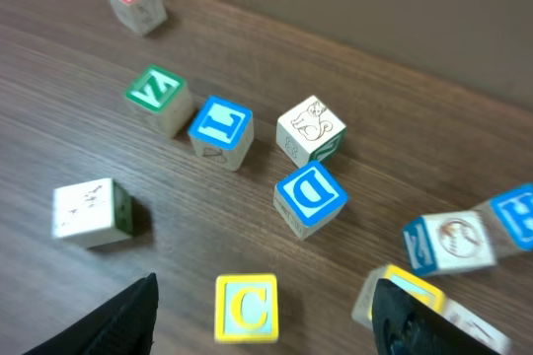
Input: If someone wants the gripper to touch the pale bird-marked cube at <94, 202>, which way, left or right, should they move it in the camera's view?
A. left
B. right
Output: A
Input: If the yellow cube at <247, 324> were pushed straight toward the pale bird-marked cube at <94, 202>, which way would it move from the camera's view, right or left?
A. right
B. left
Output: B
